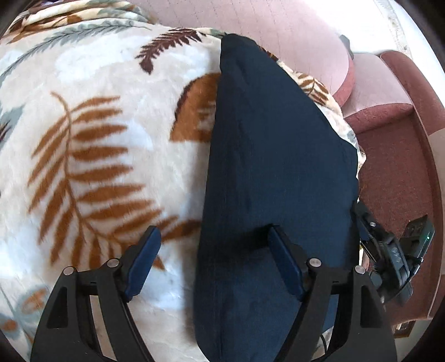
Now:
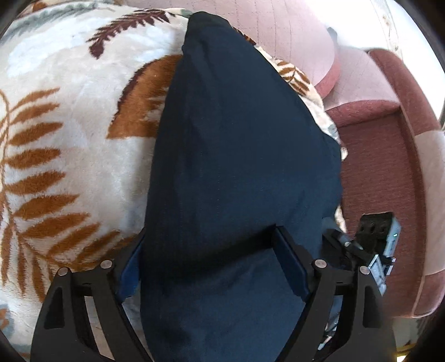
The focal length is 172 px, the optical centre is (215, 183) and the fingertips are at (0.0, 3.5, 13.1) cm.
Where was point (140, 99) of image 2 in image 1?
[191, 111]
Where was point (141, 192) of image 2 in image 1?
[198, 185]
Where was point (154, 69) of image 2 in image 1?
[198, 86]
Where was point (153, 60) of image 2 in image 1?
[197, 78]
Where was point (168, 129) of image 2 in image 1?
[220, 136]
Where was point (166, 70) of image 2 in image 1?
[208, 86]
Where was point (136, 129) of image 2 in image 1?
[191, 135]
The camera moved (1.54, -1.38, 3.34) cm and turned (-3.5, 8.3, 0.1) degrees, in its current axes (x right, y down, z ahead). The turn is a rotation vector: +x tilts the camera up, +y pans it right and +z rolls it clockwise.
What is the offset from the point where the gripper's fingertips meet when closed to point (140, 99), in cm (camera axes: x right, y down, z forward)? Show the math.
Match in image 1: (191, 111)
Lens distortion: too large to triangulate
Depth by eye ≈ 12.3 cm
Right of the camera ≈ -6.4 cm
Down from the camera ≈ -7.1 cm
From the fingertips = (right, down, depth) - fingertips = (-6.4, -7.1, 12.3) - (0.0, 3.5, 13.1) = (-6.4, -10.6, -0.8) cm
If I closed now, would that point be between the fingertips? no
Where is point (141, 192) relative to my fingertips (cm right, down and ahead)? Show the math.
Match in image 1: (198, 185)
Lens distortion: too large to triangulate
Depth by eye ≈ 11.2 cm
Right of the camera ≈ -5.1 cm
Down from the camera ≈ 0.6 cm
From the fingertips = (right, down, depth) - fingertips = (-5.1, 0.6, 11.2) - (0.0, 3.5, 13.1) = (-5.1, -2.9, -1.9) cm
If I closed now, would that point be between the fingertips? no
